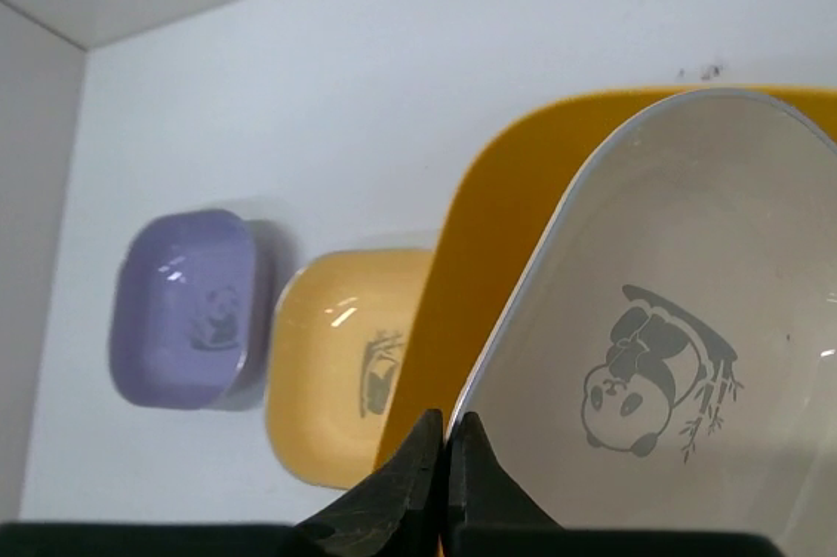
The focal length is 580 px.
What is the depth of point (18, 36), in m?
0.519
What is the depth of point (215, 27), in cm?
49.4
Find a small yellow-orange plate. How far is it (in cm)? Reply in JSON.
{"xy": [347, 307], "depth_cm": 38.3}
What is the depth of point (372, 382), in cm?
37.6
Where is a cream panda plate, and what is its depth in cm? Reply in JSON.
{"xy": [708, 354], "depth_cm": 19.0}
